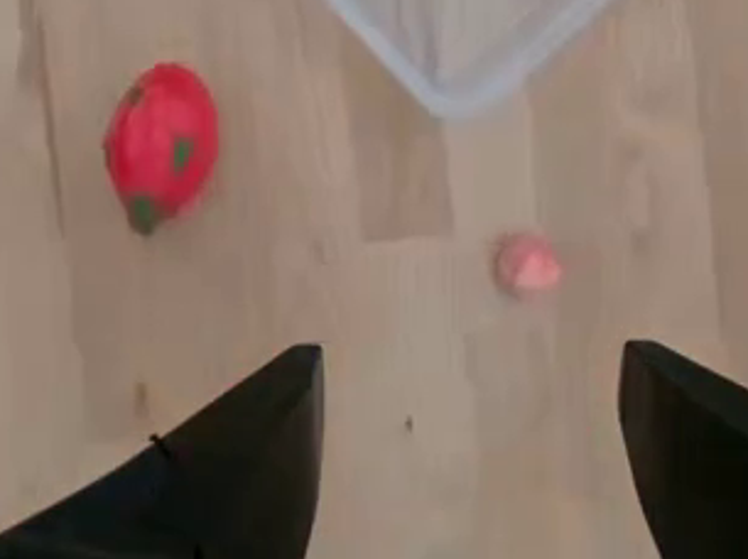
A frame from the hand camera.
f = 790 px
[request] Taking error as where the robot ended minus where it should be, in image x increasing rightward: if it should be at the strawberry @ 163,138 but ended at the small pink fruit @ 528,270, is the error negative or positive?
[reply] positive
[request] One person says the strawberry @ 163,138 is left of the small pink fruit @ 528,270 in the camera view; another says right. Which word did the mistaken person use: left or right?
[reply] right
